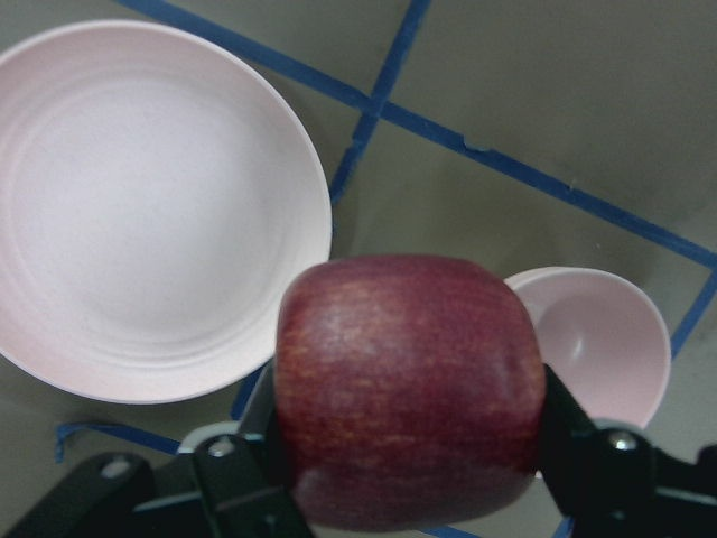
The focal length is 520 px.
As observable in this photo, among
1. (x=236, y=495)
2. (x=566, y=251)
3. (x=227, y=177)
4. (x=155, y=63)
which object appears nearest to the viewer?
(x=236, y=495)

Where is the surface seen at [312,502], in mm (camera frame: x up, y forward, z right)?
(-56, 124, -13)

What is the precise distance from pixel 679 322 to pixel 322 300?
30.1 centimetres

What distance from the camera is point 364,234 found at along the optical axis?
1.002 ft

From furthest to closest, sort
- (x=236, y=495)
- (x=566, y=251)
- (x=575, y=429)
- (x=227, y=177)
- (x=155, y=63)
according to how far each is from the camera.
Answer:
(x=566, y=251)
(x=227, y=177)
(x=155, y=63)
(x=575, y=429)
(x=236, y=495)

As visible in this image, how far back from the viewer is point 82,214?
0.28 meters

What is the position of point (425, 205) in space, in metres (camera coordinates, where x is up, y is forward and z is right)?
(0.036, 0.305, 0.033)

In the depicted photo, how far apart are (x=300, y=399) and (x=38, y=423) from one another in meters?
0.27

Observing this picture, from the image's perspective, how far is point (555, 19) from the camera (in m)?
0.29

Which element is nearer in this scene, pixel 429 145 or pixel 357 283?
pixel 357 283

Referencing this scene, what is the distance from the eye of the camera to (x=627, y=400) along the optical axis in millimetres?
307

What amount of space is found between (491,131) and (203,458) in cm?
24.8

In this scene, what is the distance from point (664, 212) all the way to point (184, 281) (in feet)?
0.95

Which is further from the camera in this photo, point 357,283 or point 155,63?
point 155,63

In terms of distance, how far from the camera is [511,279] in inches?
11.46

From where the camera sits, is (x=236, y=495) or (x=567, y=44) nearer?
(x=236, y=495)

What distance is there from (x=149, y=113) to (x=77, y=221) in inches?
2.79

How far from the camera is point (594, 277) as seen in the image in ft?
0.90

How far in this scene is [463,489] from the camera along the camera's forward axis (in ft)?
0.40

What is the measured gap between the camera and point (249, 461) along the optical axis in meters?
0.10

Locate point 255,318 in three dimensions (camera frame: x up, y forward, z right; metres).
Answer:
(-0.030, 0.300, -0.064)

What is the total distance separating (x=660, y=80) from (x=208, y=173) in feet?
0.86

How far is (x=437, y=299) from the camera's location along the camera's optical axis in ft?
0.42
